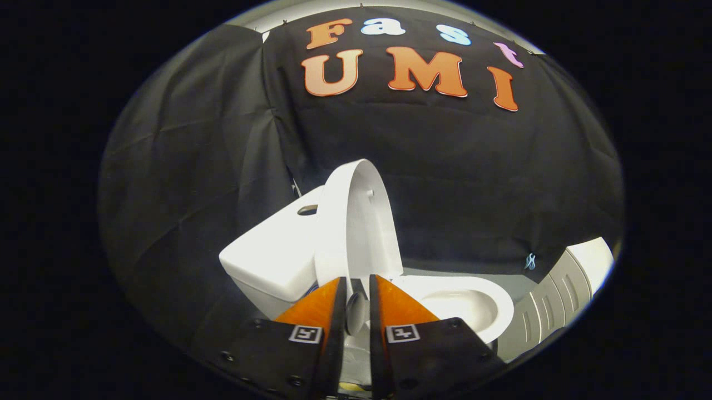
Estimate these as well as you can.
From the viewpoint of this photo, the surface at (471,181) is 35.2 inches away.
Depth-wise, of the surface at (342,108) and the surface at (437,254), the nearer is the surface at (342,108).
Relative to the camera, the surface at (268,205) sits at a depth of 39.4 inches.
The z-distance from the camera to the surface at (437,225) is 43.6 inches.
Straight-line distance, the surface at (471,181) to the surface at (268,205): 48.4 inches.
The depth of the surface at (367,93) is 31.2 inches.
